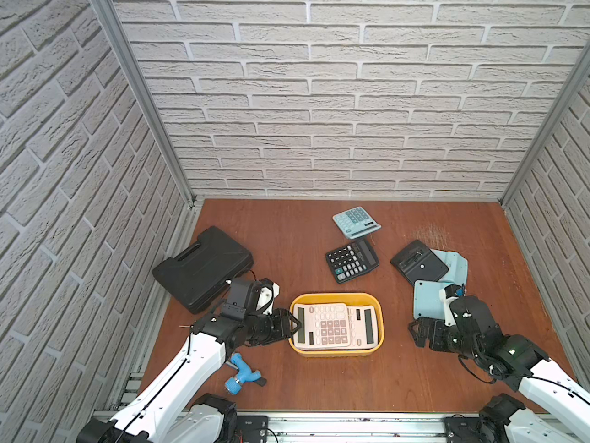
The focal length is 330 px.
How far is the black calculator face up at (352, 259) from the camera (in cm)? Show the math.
Endpoints: (332, 269), (373, 249)
True size ≈ 14.6 cm
Apparent size = √((373 − 332)² + (269 − 249)²) = 46 px
Depth = focal length × true size ÷ apparent size = 330 × 14.6 ÷ 46 = 104.7 cm
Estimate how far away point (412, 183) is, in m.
1.218
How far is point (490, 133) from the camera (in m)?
1.060
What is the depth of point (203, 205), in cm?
122.2
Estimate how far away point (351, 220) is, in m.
1.140
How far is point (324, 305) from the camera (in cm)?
90.2
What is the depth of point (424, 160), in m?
1.141
